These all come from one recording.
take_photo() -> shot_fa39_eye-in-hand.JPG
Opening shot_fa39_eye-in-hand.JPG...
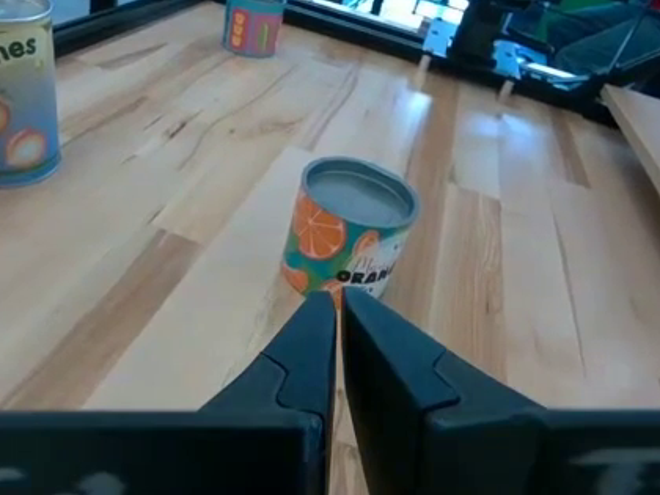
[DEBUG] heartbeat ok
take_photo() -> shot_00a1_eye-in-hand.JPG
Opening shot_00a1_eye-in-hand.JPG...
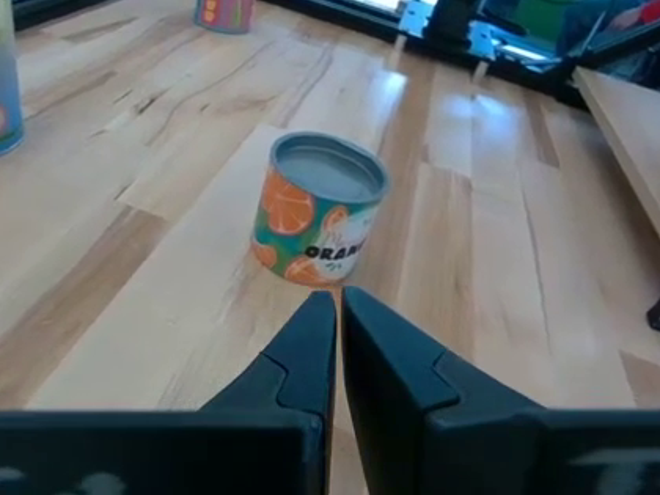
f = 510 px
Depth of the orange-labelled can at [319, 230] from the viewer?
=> 25.3 cm
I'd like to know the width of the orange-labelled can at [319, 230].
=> 5.9 cm
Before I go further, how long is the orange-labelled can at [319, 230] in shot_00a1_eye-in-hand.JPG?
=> 8.7 cm
